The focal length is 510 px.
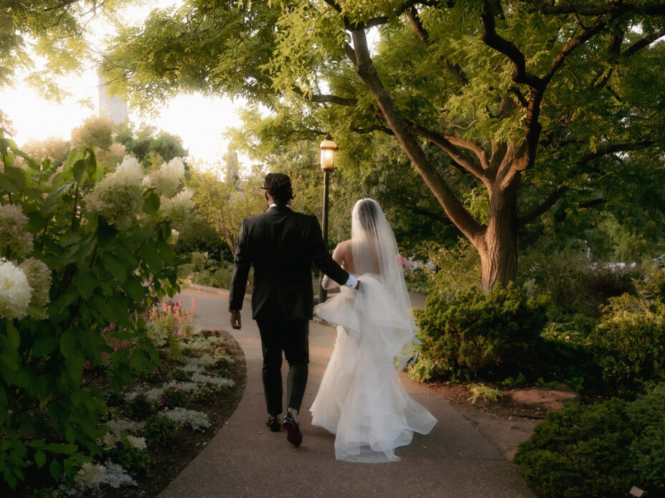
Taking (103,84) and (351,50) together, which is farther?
(103,84)

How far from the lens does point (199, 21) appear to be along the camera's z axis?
8.99 meters

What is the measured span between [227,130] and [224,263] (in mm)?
9787

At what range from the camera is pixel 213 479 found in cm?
369

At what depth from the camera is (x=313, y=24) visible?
6.71m

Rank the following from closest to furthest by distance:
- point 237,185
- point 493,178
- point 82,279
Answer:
point 82,279
point 493,178
point 237,185

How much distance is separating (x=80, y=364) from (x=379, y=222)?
3264 millimetres

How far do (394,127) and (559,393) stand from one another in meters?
5.43

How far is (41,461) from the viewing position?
104 inches

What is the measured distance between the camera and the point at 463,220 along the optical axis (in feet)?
33.2

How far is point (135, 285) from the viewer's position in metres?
2.62

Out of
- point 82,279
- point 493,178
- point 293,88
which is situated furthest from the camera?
point 493,178

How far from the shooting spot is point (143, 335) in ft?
10.1

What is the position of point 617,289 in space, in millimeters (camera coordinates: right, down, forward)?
(8039, 1135, 14551)

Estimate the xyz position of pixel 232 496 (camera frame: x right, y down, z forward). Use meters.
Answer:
(-0.68, 1.68, 3.46)

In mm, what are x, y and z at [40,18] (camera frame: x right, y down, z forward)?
(-5063, -4005, 8815)

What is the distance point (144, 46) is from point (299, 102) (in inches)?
132

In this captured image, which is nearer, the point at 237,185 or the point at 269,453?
the point at 269,453

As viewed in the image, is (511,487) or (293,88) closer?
(511,487)

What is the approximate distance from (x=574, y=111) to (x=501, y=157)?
7.63 feet

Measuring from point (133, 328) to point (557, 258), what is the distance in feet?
51.1

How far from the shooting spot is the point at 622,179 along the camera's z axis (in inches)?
403

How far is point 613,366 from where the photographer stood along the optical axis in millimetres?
6166
